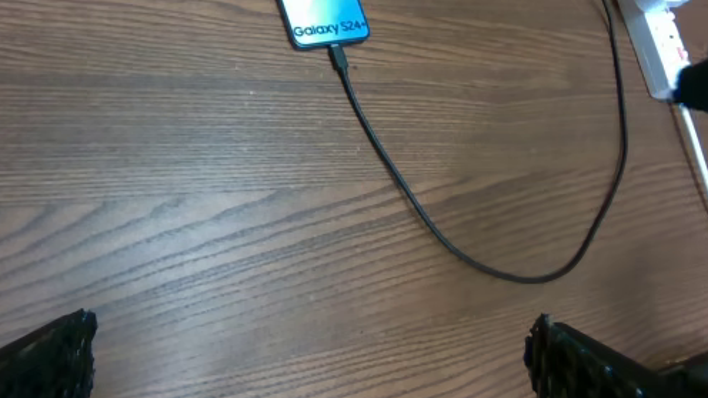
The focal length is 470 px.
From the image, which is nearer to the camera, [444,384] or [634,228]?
[444,384]

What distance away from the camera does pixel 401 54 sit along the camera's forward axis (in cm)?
42.7

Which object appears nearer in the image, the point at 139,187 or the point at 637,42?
the point at 139,187

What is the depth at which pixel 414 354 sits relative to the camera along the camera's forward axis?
0.368 metres

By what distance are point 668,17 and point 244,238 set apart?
23.29 inches

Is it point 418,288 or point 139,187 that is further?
point 418,288

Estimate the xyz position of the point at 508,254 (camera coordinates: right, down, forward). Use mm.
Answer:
(138, 50, 431)

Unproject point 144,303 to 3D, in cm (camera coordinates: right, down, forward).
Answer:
(-13.5, 6.7, 29.1)

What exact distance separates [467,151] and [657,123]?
0.294m

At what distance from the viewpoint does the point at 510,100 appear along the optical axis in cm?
47.6

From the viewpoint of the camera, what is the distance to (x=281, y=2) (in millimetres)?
376

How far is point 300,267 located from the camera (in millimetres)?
342

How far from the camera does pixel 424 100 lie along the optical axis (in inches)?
16.83

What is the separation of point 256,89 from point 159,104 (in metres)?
0.075

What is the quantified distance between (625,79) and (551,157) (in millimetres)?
180

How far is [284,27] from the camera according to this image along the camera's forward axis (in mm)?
379

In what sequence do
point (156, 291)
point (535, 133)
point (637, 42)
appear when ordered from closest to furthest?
point (156, 291)
point (535, 133)
point (637, 42)

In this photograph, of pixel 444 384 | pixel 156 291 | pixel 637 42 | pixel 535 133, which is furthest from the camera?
pixel 637 42

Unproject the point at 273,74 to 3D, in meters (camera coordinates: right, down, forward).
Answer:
(-0.065, -0.100, 0.365)

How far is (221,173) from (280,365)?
0.141 meters

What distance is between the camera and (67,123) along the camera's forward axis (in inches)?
11.47

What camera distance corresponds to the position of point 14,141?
276mm

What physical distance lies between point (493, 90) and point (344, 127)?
175 mm
